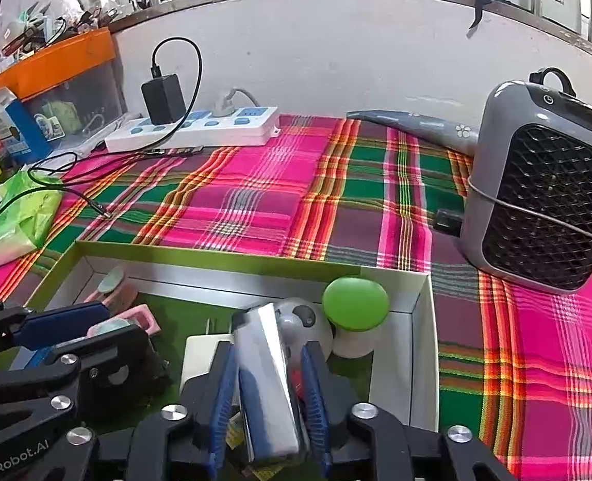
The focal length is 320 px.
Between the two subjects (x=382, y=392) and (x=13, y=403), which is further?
(x=382, y=392)

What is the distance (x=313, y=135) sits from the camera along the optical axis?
0.376 m

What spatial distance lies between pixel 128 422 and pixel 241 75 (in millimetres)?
561

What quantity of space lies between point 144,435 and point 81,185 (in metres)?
0.387

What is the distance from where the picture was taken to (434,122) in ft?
1.099

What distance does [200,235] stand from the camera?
24.1 centimetres

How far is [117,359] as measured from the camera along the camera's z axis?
0.114m

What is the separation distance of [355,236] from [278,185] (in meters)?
0.096

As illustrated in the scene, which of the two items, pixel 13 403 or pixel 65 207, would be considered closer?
pixel 13 403

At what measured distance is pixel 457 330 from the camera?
0.545 ft

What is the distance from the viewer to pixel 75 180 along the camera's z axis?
35.6 cm

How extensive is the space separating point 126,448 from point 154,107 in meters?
0.419

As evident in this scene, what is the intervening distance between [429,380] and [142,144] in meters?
0.423

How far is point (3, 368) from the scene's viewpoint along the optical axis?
12.2cm

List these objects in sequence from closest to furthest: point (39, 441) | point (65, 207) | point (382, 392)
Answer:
point (39, 441) < point (382, 392) < point (65, 207)

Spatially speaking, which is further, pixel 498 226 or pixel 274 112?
pixel 274 112

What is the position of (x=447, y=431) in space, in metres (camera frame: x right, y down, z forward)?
(0.041, 0.047, 0.064)

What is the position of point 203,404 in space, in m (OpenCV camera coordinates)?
(-0.025, 0.045, 0.076)

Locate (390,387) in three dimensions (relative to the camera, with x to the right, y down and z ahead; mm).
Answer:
(49, 73, 144)

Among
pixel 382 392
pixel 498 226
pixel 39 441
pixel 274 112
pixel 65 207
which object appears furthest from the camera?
pixel 274 112

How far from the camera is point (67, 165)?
40.5 centimetres

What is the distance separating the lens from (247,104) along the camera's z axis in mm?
444

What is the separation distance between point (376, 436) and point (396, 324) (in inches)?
4.42
